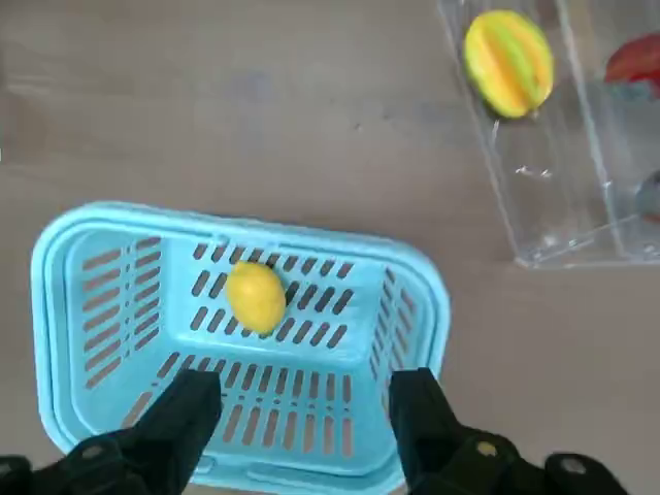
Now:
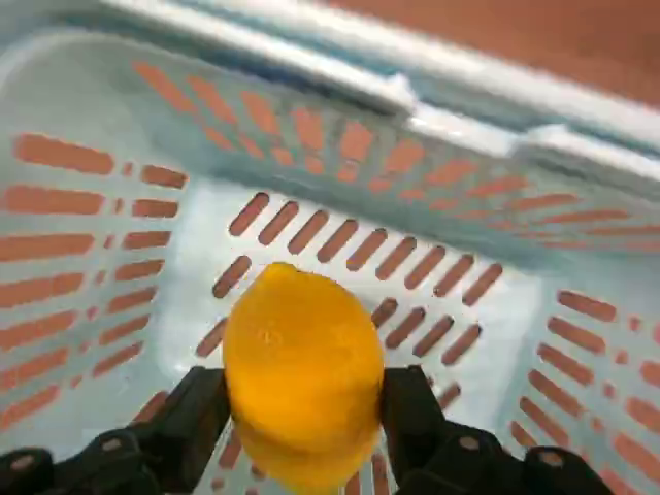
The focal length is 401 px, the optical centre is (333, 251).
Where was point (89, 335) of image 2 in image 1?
[128, 331]
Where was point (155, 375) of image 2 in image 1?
[169, 344]
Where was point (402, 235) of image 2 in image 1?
[293, 245]
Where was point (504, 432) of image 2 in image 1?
[370, 349]
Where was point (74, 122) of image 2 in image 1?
[101, 248]
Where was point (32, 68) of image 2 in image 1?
[84, 242]
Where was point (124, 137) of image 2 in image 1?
[123, 240]
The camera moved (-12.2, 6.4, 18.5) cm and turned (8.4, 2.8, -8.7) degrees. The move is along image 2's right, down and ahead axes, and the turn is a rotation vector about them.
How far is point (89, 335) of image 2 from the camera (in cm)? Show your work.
In image 1: (128, 331)
Lens distortion: small
With the camera's turn undone = (128, 331) rotated by (-8.4, -2.8, 8.7) degrees = (80, 361)
Parallax in y = 361 - 335 = 26 px
Pixels from centre = 361 - 251 = 110 px
Depth = (focal length · move down - pixels from centre · move ahead) / parallax = (401 · 6.4 - 110 · 18.5) / 26 = (2566.4 - 2035) / 26 = 531.4 / 26 = 20.4 cm
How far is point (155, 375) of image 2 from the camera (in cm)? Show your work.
In image 1: (169, 344)
Lens distortion: small
With the camera's turn undone = (169, 344) rotated by (-8.4, -2.8, 8.7) degrees = (120, 382)
Parallax in x = 120 - 155 = -35 px
Pixels from centre = 120 - 333 = -213 px
Depth = (focal length · move right - pixels from centre · move ahead) / parallax = (401 · (-12.2) - (-213) · 18.5) / (-35) = (-4892.2 - (-3940.5)) / (-35) = -951.7 / (-35) = 27.2 cm
